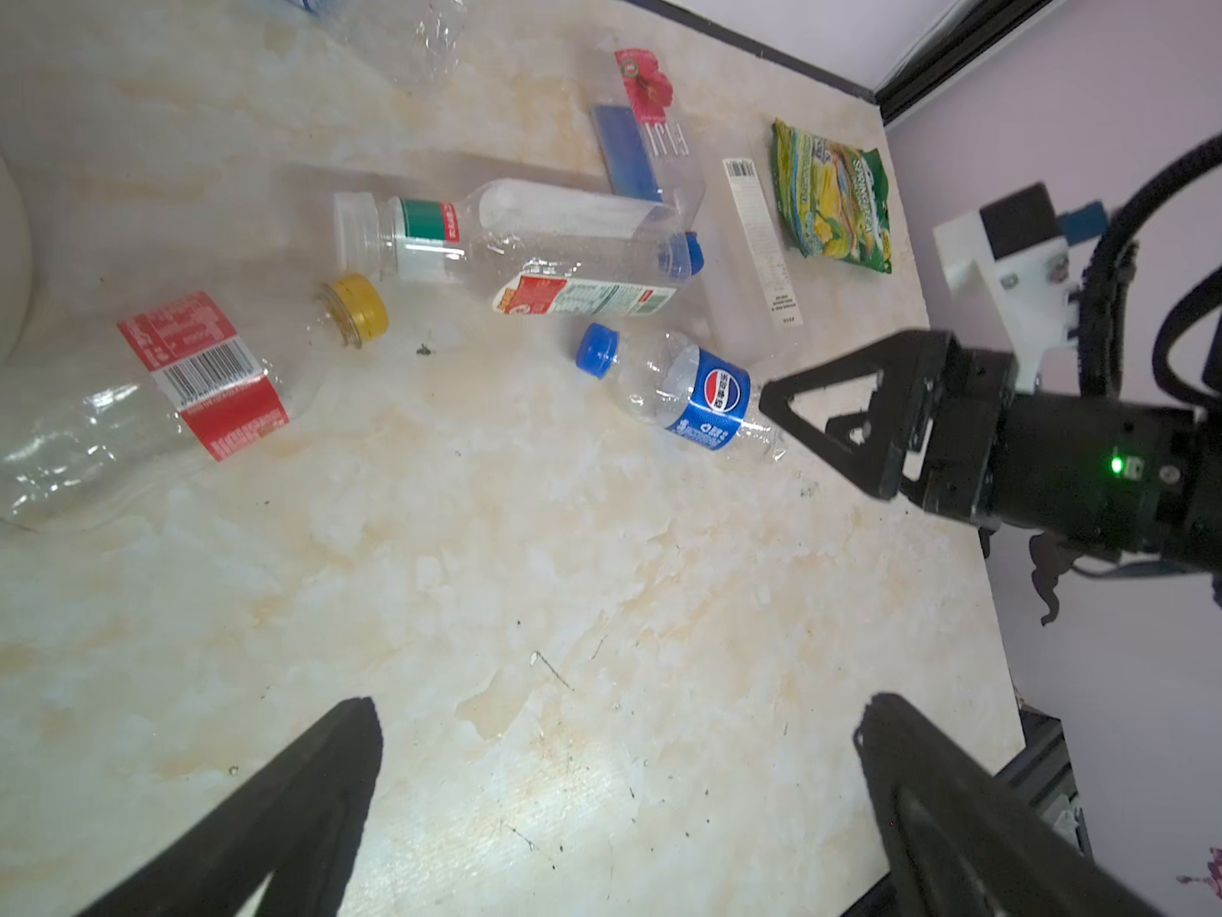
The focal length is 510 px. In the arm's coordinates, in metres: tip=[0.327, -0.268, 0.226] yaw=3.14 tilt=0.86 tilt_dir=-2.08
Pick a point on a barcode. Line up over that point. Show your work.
Barcode: at (218, 367)
Spot straight below the gripper: (416, 637)
Offset right in the picture ≈ -0.092 m
Offset up in the picture ≈ 0.102 m
Picture right, in the arm's axes = (cos(yaw), sin(yaw)) = (cos(3.14), sin(3.14)) = (-1.000, 0.002)
Picture up, in the arm's axes = (-sin(yaw), cos(yaw)) = (-0.002, -1.000)
Move = offset right × picture right + offset up × picture up = -0.092 × (-1.000, 0.002) + 0.102 × (-0.002, -1.000) = (0.092, -0.102) m
New position = tip + move = (0.327, -0.268) + (0.092, -0.102) = (0.419, -0.370) m
Length of the move = √(0.092² + (-0.102)²) = 0.137 m
Already lined up (within 0.02 m)? 0.137 ≥ 0.02, so no
